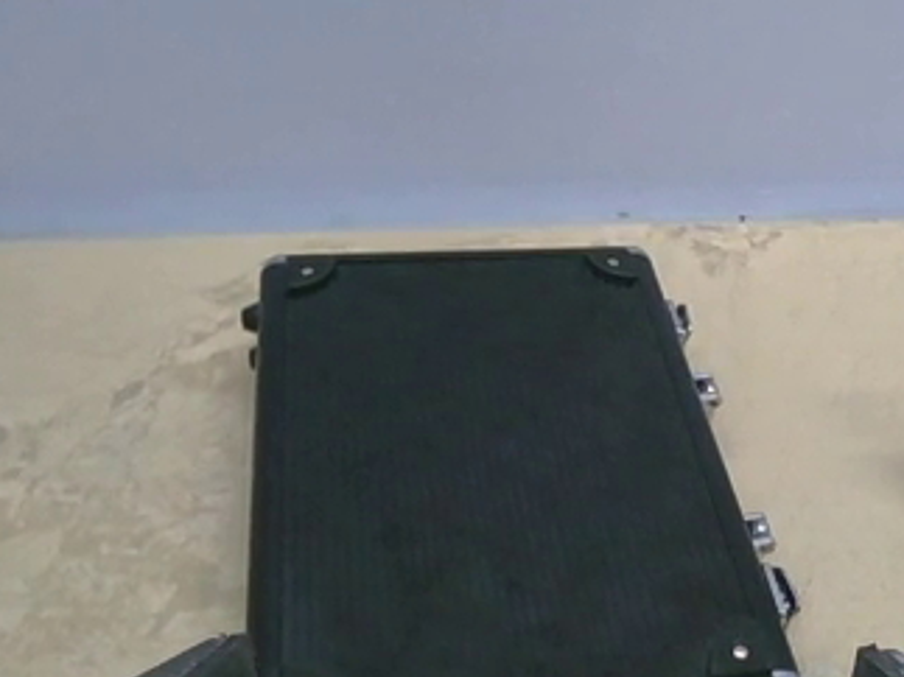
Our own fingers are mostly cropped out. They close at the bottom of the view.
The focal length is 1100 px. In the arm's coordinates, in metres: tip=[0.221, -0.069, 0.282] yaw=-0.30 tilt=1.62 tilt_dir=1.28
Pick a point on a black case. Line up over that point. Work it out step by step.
Black case: pixel (519, 605)
Going straight down, the gripper lands: below the picture
Offset right in the picture ≈ -0.010 m
Offset up in the picture ≈ 0.177 m
Picture right, in the arm's axes = (cos(yaw), sin(yaw)) = (cos(-0.30), sin(-0.30)) = (0.955, -0.296)
Picture up, in the arm's axes = (-sin(yaw), cos(yaw)) = (0.296, 0.955)
Move = offset right × picture right + offset up × picture up = -0.010 × (0.955, -0.296) + 0.177 × (0.296, 0.955) = (0.043, 0.172) m
Goal = tip + move = (0.221, -0.069) + (0.043, 0.172) = (0.264, 0.103) m
Length of the move = √(0.043² + 0.172²) = 0.177 m
Lined up to begin with (within 0.02 m)? 0.177 ≥ 0.02, so no
